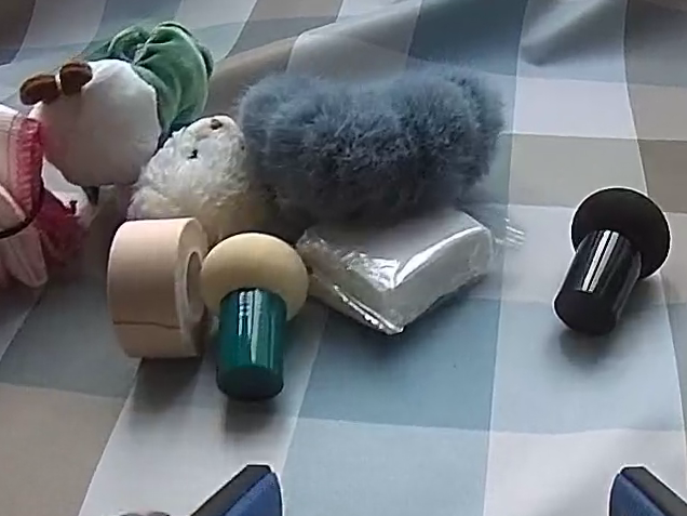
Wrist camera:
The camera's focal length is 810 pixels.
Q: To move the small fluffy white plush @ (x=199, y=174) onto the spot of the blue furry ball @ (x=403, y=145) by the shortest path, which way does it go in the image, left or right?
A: right
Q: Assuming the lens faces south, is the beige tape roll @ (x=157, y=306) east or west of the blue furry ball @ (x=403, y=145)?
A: east
